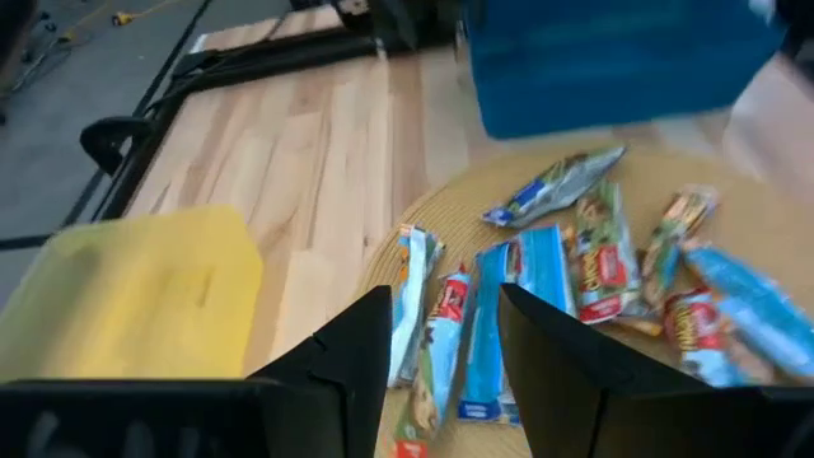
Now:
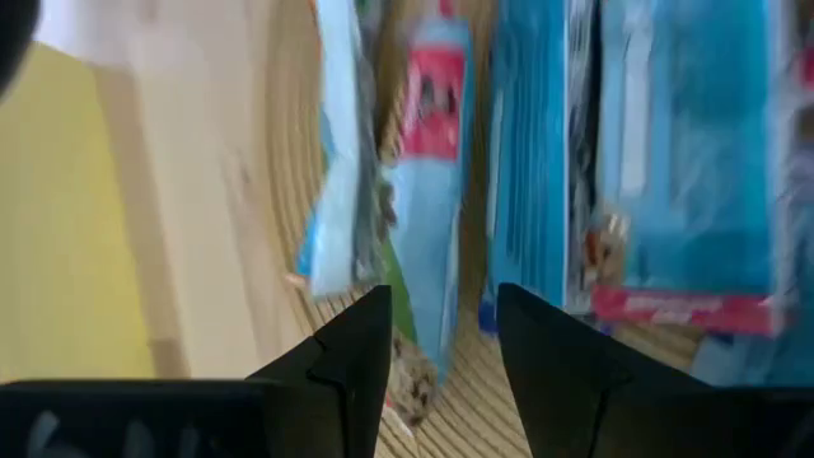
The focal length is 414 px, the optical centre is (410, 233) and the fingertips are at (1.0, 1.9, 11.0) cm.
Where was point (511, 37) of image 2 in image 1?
[485, 284]
